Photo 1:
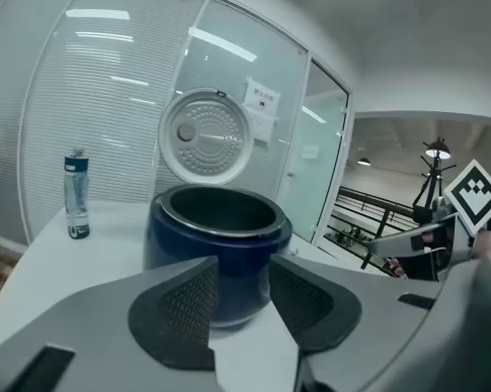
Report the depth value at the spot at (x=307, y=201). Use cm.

Approximately 215.9 cm.

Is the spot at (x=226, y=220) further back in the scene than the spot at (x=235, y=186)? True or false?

False

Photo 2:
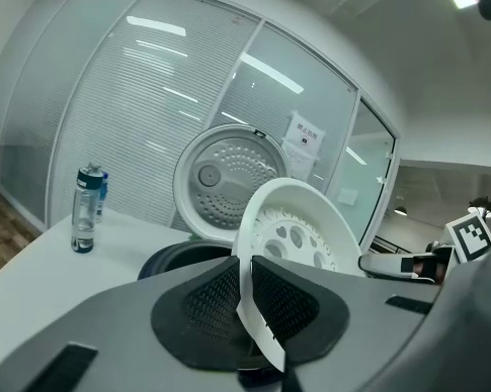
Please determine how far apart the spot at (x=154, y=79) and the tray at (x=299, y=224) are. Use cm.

Straight line: 117.8 cm.

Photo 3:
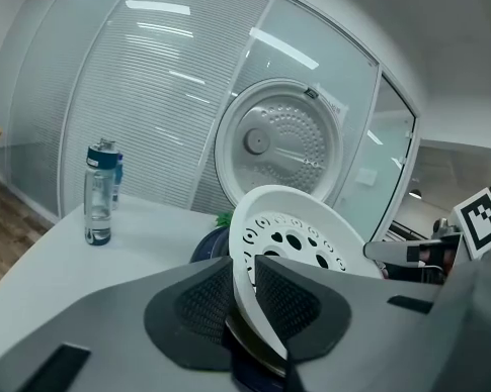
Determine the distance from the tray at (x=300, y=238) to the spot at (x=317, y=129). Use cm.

Just about 22.2 cm.

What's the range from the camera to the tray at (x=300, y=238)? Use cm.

Around 17.4 cm.

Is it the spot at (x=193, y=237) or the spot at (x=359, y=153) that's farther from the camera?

The spot at (x=359, y=153), I'd say.

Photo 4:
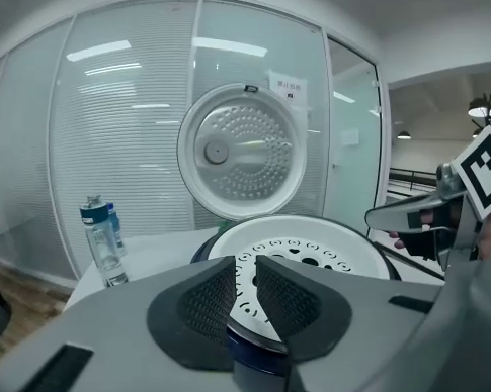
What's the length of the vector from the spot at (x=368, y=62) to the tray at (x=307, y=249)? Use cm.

roughly 234.6 cm

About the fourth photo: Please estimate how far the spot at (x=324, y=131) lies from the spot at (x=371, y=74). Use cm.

It's about 126.6 cm.

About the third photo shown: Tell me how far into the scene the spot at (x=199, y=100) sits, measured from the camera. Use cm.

The depth is 77.2 cm.

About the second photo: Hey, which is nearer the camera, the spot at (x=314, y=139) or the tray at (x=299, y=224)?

The tray at (x=299, y=224) is closest.

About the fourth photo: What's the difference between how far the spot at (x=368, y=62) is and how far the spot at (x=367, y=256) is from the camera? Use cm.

Looks like 95.8 cm.

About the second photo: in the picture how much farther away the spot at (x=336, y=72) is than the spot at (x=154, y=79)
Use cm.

It's 27.7 cm farther away.

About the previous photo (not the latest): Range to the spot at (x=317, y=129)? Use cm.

27.2 cm.

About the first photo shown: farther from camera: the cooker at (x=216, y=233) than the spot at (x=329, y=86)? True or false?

False

